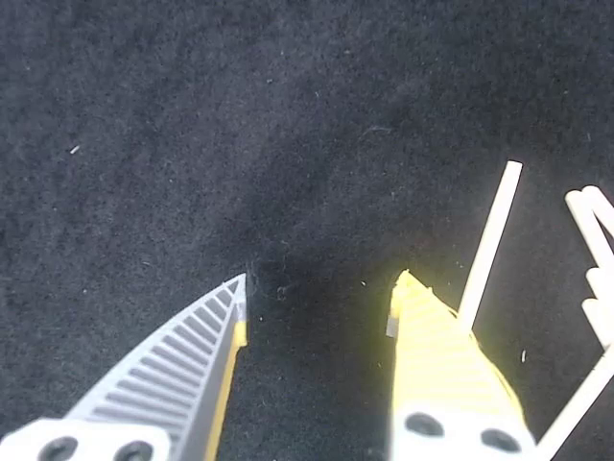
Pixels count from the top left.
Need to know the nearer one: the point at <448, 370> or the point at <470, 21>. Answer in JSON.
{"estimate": "point at <448, 370>"}
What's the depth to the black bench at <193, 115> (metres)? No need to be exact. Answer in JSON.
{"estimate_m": 0.14}
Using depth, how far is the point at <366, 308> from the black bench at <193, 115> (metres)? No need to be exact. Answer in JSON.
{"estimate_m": 0.09}
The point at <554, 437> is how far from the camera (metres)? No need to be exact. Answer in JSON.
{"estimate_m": 0.16}
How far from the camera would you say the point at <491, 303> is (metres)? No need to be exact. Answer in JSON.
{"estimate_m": 0.15}
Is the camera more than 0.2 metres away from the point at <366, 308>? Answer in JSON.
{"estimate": false}
